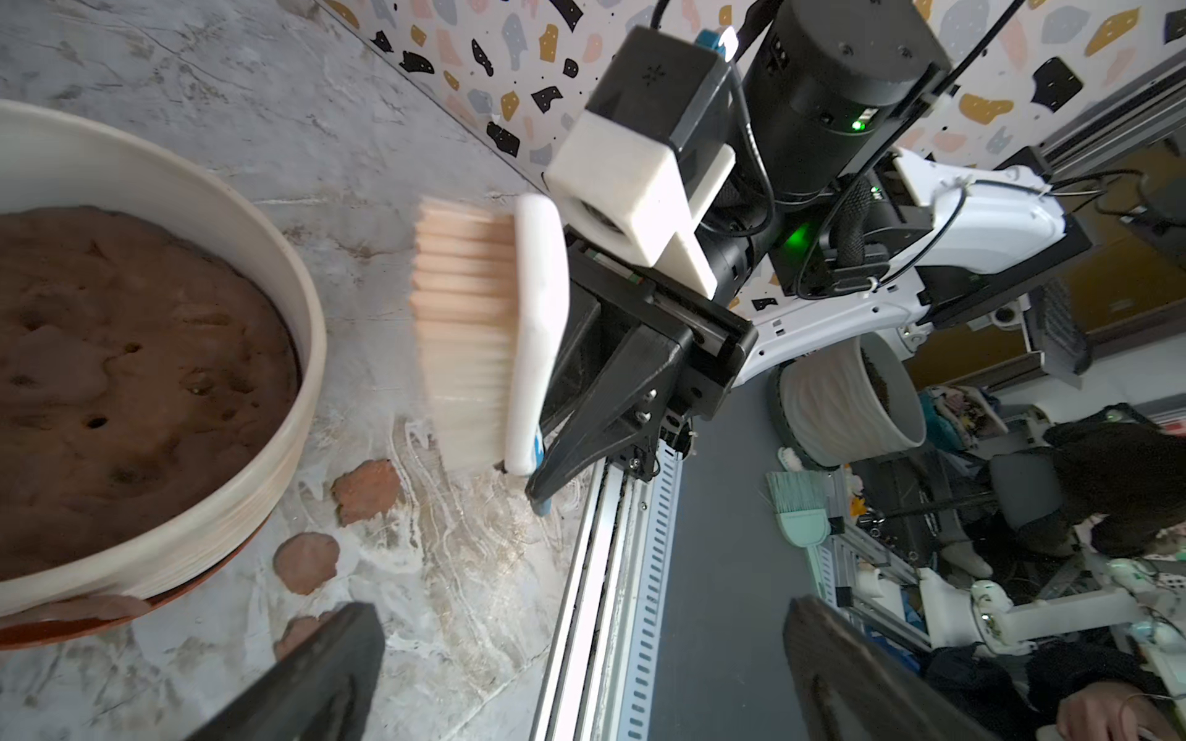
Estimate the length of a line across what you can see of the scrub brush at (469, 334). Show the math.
Actual span ~ 2.9 cm
Opposite edges: (416, 334), (562, 334)
Apparent span = 562 - 416 = 146 px
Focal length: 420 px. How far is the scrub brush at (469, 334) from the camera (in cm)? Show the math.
Distance = focal length * actual span / apparent span = 420 * 2.9 / 146 = 8.3 cm
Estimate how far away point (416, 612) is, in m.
0.343
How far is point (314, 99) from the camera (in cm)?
46.7
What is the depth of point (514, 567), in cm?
40.2
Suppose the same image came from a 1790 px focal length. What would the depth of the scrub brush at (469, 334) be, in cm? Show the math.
Distance = focal length * actual span / apparent span = 1790 * 2.9 / 146 = 35.6 cm
